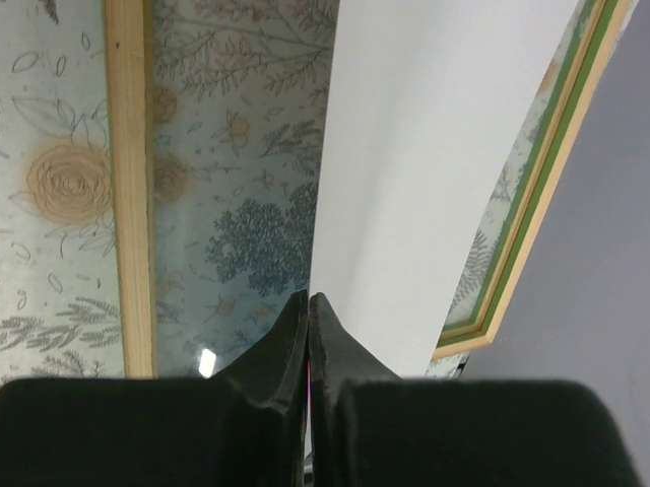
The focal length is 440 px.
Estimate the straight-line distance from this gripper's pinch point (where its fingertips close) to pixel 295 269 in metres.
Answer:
0.156

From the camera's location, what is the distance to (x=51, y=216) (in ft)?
0.702

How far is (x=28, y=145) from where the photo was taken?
7.71 inches

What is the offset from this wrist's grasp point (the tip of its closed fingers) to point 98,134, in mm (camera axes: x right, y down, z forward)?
(-104, -73, 59)

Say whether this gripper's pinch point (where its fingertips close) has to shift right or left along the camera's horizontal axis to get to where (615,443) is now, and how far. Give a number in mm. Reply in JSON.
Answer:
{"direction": "right", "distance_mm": 26}

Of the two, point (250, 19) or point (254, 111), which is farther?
point (254, 111)

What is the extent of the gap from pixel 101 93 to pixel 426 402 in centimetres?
21.8

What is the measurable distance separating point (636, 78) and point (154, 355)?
18.10 inches

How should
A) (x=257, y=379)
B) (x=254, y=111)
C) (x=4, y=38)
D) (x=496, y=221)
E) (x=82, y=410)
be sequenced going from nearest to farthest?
(x=82, y=410)
(x=257, y=379)
(x=4, y=38)
(x=254, y=111)
(x=496, y=221)

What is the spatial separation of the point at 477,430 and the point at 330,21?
0.245m

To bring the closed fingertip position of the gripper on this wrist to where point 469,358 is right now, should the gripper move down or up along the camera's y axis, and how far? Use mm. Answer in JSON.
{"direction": "down", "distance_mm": 124}

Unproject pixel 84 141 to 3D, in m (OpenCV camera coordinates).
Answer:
(-0.115, -0.049, 0.206)

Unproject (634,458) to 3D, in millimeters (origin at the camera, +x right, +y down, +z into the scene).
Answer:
(282, 196, 404)

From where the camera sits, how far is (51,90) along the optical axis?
191 mm

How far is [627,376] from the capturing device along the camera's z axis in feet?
1.337

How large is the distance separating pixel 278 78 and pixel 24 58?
0.385 ft

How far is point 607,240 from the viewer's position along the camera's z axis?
42.0 centimetres

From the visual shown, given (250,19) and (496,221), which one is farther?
(496,221)

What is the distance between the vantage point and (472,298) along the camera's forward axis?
0.423 m

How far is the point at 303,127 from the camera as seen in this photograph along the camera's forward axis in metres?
0.258

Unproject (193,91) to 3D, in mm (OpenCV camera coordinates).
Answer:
(-66, -77, 220)

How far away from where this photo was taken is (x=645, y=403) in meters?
0.396

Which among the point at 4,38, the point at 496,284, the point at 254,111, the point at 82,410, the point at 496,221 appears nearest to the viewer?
the point at 82,410

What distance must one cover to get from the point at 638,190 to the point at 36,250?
18.39 inches

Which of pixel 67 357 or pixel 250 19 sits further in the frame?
pixel 67 357

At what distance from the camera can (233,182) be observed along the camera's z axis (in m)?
0.252
